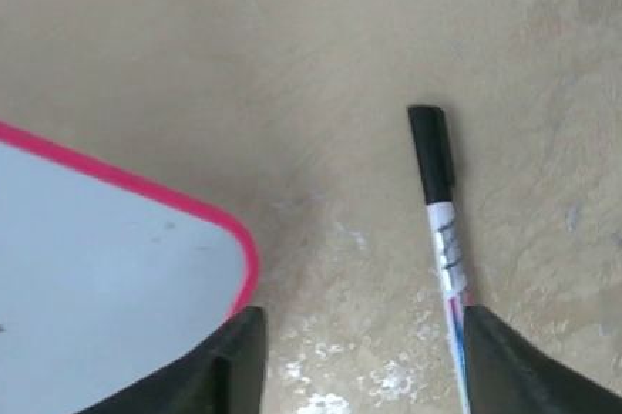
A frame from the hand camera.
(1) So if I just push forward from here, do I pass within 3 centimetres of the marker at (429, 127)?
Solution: no
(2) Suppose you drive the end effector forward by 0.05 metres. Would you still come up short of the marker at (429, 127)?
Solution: yes
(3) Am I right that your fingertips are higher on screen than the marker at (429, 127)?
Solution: no
